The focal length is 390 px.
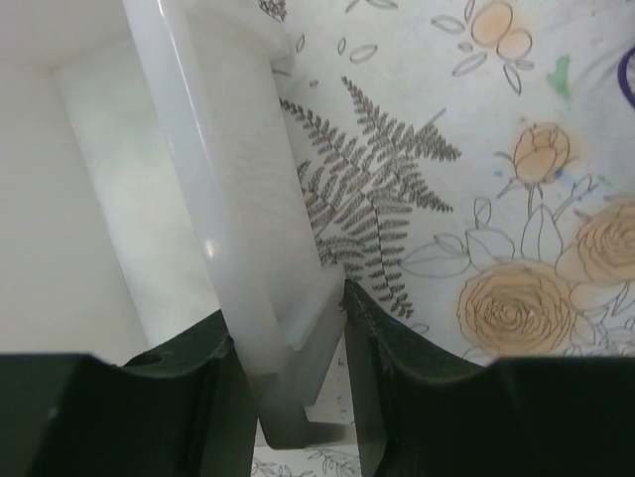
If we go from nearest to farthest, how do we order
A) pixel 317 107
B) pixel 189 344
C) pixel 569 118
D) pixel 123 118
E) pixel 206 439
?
1. pixel 206 439
2. pixel 189 344
3. pixel 569 118
4. pixel 317 107
5. pixel 123 118

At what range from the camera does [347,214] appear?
0.152 meters

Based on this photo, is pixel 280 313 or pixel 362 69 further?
pixel 362 69

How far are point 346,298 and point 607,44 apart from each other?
11.1 centimetres

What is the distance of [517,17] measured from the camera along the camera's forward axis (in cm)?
11.8

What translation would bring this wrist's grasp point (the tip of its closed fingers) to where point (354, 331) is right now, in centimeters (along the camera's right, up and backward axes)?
(1.5, -0.8, 3.5)

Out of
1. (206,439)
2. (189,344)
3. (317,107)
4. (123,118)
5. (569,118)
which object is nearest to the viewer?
(206,439)

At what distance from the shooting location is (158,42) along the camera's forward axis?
71 millimetres

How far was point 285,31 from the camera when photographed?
0.140 m

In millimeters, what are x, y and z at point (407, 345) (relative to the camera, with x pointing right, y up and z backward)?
(21, -23, -85)

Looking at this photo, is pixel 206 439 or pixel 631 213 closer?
pixel 206 439

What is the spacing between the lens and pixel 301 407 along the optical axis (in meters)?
0.095

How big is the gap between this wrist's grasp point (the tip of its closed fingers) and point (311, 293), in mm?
26

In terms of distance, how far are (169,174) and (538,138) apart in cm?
14.2

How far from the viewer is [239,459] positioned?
0.305 ft

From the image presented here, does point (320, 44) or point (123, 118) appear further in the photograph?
point (123, 118)

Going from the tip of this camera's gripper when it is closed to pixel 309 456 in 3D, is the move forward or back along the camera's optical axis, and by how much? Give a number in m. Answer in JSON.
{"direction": "forward", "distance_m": 0.041}

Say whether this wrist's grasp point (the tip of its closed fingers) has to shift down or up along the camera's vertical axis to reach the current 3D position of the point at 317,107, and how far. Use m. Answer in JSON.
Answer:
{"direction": "up", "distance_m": 0.068}

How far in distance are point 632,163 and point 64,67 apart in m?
0.216

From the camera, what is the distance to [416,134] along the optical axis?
136mm

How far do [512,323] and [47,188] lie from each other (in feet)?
0.619

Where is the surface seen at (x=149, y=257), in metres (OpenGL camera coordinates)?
(-0.076, -0.007, -0.184)

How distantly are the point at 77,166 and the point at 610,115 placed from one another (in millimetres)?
202

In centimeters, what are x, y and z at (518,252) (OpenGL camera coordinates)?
(7.3, -0.4, -13.6)

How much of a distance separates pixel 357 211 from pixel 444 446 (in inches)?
4.18

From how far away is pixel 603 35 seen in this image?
113mm

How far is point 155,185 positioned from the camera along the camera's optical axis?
0.566 ft
